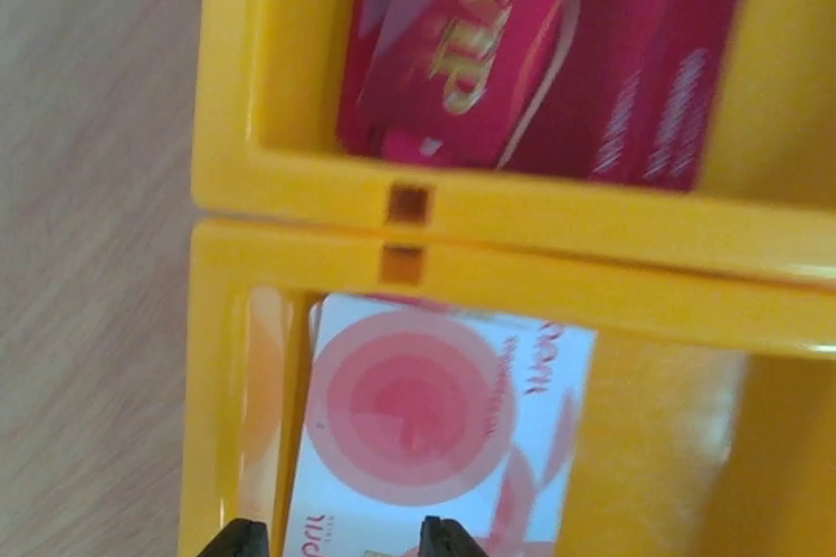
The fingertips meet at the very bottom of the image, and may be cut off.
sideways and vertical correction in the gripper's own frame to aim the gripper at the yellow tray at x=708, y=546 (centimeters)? 10.6 to the right / 5.9 down
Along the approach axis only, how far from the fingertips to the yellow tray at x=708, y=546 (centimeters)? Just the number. 6.2
